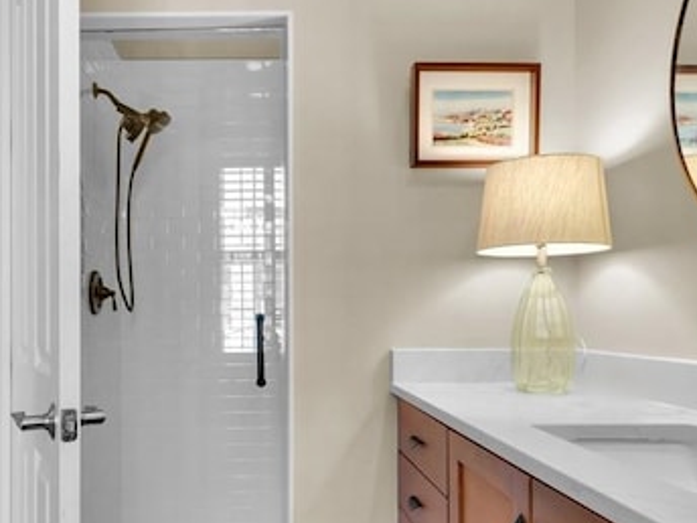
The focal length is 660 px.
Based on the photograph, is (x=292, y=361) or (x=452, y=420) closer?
(x=452, y=420)

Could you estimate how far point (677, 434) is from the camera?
1444mm

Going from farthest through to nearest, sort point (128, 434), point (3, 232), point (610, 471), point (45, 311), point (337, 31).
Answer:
point (128, 434)
point (337, 31)
point (3, 232)
point (45, 311)
point (610, 471)

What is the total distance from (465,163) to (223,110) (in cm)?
136

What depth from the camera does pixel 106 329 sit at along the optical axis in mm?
2902

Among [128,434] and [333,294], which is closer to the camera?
[333,294]

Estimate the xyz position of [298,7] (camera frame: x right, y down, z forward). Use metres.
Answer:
(-0.17, -0.80, 2.19)

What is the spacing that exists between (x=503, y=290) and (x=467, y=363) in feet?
0.86

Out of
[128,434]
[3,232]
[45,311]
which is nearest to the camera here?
[45,311]

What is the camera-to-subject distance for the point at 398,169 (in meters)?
2.21

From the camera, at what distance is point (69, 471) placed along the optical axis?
1.19 metres

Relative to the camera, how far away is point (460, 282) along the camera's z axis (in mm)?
2200

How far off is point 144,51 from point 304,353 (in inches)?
69.0

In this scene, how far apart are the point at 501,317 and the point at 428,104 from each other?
2.33 ft

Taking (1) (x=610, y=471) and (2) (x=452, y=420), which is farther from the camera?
(2) (x=452, y=420)

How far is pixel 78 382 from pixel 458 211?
1.38 m

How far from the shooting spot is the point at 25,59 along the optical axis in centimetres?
158

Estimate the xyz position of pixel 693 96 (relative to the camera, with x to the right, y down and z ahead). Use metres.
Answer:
(0.78, -0.37, 1.70)

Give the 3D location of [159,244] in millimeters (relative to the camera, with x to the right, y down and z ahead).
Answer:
(-884, -79, 3023)

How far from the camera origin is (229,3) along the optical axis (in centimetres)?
216

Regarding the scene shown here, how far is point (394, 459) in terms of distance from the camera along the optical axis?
2.11 meters

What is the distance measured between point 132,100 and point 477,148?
164 centimetres

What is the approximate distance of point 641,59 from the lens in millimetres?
1976
